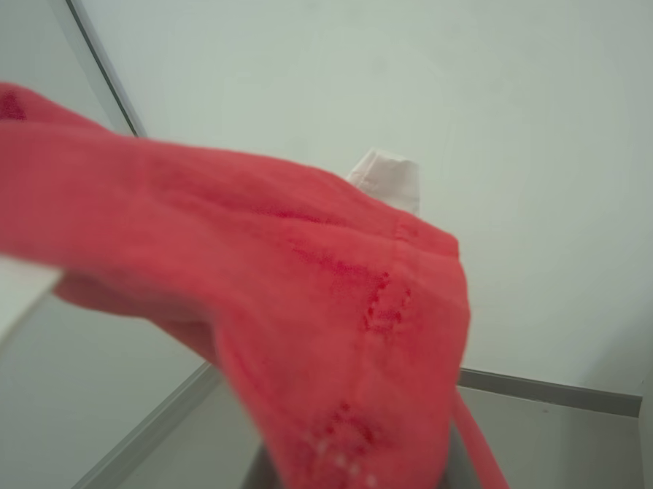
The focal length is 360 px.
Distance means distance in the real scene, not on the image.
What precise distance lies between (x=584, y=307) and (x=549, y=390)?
0.630 feet

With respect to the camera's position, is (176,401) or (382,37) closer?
(382,37)

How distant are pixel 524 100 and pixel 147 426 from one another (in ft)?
2.92

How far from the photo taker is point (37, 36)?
646 mm

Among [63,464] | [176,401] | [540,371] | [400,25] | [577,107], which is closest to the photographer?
[577,107]

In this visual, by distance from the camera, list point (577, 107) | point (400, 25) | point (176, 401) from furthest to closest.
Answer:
point (176, 401) → point (400, 25) → point (577, 107)

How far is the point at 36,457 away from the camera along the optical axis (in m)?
0.63

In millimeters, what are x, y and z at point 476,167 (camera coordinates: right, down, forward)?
(194, -101, 451)

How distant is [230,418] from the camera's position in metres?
0.82

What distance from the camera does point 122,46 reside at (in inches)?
29.53

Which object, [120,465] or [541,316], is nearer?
[541,316]

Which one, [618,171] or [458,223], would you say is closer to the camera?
[618,171]

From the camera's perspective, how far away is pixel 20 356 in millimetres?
618

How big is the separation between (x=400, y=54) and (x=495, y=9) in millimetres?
118

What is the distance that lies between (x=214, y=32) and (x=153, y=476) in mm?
851

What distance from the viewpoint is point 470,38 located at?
1.274 feet

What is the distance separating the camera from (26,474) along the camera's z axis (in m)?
0.62

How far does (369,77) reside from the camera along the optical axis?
0.48 metres

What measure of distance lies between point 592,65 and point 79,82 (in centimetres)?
81.1

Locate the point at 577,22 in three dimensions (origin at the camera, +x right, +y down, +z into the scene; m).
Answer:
(0.240, -0.216, 0.323)

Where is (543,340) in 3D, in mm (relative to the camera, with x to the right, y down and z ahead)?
(340, 150, 509)

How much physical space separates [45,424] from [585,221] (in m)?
0.90

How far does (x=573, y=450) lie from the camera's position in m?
0.48
